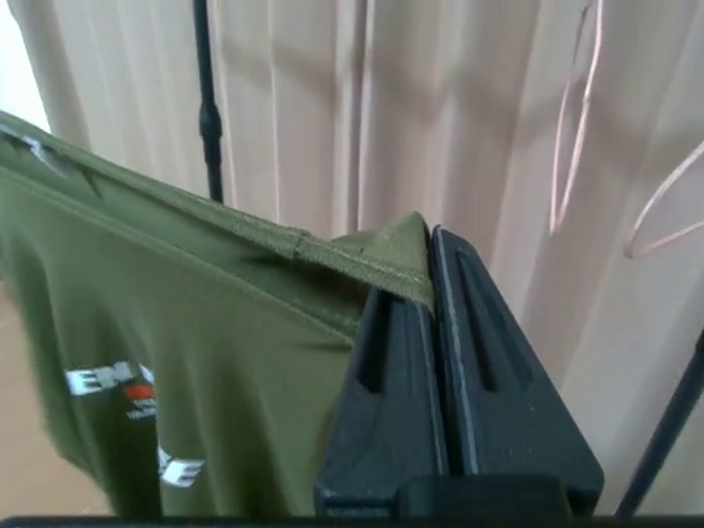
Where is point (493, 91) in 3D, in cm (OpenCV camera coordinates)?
(21.7, -26.4, 71.5)

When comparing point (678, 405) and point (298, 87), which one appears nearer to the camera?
point (678, 405)

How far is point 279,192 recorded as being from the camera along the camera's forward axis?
1.043m

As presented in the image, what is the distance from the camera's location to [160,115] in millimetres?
1127

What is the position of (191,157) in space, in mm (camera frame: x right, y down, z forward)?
(-372, -248, 1148)

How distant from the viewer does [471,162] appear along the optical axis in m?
0.788

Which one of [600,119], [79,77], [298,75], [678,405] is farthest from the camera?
[79,77]

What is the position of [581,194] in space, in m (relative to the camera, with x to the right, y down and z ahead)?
(0.361, -0.109, 0.723)

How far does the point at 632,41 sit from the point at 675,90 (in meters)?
0.086

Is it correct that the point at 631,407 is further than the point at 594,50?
Yes

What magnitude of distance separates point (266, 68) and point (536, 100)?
0.501 metres

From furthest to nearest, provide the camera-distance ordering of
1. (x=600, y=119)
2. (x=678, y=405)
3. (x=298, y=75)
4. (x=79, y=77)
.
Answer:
(x=79, y=77), (x=298, y=75), (x=600, y=119), (x=678, y=405)

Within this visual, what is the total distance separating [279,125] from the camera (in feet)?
3.135

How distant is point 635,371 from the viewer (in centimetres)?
81.2

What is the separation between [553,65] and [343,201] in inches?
18.44

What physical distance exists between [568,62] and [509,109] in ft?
0.339

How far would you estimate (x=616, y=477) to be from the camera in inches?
36.50

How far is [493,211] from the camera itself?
2.663 ft

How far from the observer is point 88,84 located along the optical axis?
3.978ft

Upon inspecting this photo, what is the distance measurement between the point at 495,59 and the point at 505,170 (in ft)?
0.567

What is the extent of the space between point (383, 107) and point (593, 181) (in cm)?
36.6

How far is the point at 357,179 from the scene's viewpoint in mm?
934

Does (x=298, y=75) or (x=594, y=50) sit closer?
(x=594, y=50)
